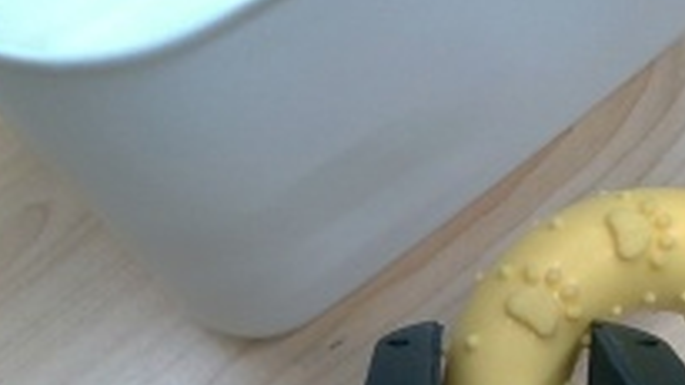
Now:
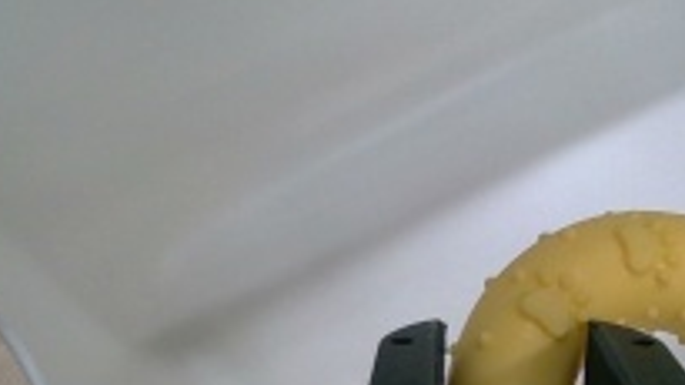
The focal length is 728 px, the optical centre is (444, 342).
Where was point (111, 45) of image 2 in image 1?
out of view
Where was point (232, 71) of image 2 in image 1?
out of view
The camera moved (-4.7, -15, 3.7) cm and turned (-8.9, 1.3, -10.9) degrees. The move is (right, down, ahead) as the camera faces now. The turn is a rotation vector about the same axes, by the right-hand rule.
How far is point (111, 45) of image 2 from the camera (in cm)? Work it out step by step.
Match in image 1: out of view, so can't triangulate
Depth ≈ 15.4 cm
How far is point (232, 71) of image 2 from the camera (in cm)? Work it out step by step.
Match in image 1: out of view, so can't triangulate
Depth ≈ 18.1 cm
